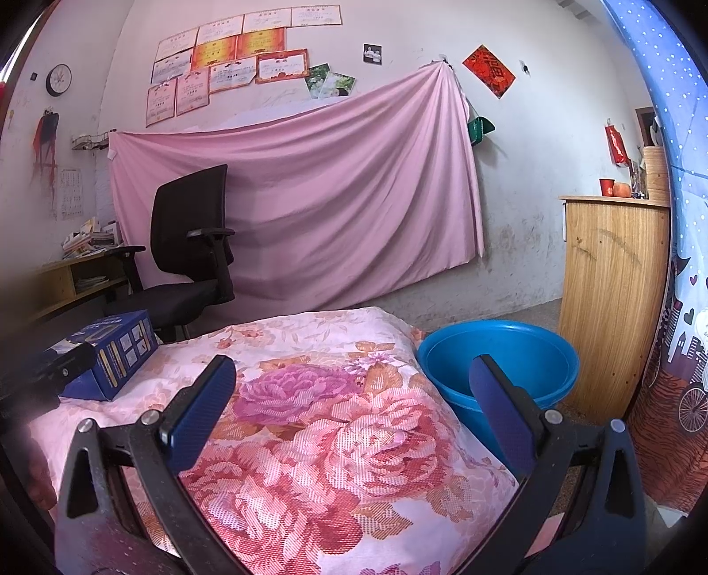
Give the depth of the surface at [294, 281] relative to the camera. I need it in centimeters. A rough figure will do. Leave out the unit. 123
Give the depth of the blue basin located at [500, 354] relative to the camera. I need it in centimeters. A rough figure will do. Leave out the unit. 46
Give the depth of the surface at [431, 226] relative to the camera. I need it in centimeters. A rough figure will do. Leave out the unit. 124
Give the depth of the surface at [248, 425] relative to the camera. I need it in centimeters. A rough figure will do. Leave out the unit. 20
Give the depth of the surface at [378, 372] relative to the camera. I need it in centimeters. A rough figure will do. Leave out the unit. 29
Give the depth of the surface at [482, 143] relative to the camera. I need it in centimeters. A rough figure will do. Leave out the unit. 126
